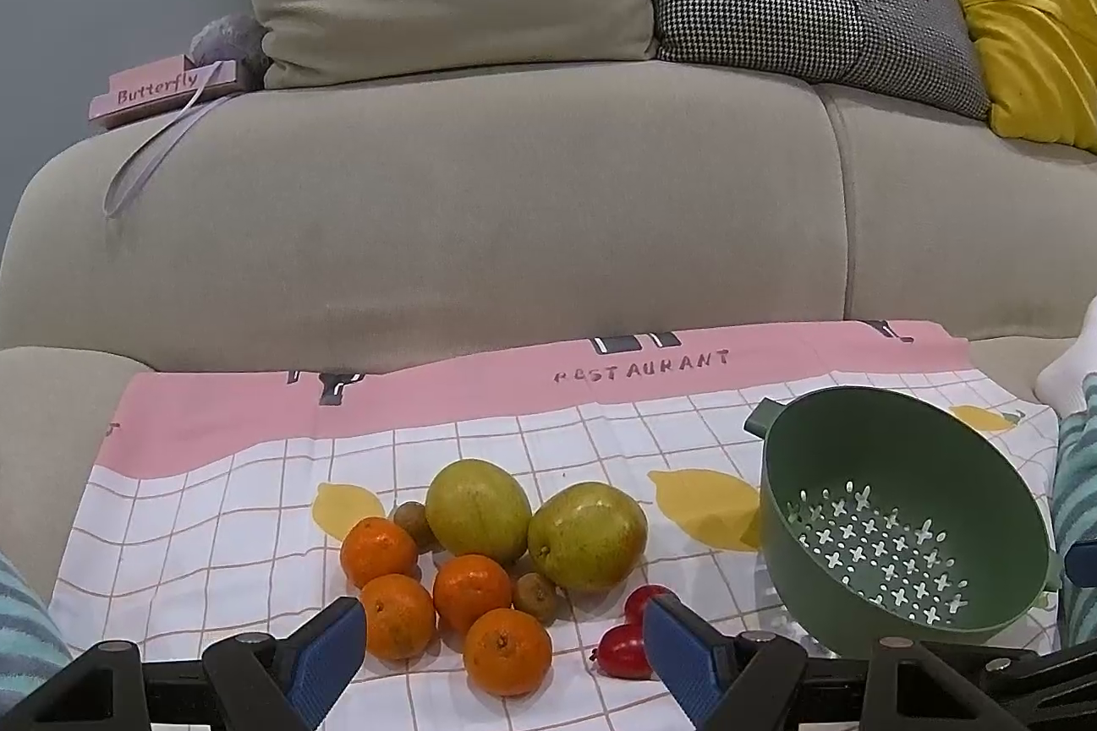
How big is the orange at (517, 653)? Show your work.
Real size: about 4.4 cm
Edge pixels: (463, 653), (551, 653)
Apparent size = 551 - 463 = 88 px
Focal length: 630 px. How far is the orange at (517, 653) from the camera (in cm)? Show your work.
Distance from the camera = focal length * real size / apparent size = 630 * 4.4 / 88 = 31.5 cm
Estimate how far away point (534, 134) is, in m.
0.540
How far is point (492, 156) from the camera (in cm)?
54.1
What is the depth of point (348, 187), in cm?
53.7
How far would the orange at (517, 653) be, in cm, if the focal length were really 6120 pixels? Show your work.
Distance from the camera = focal length * real size / apparent size = 6120 * 4.4 / 88 = 306.0 cm
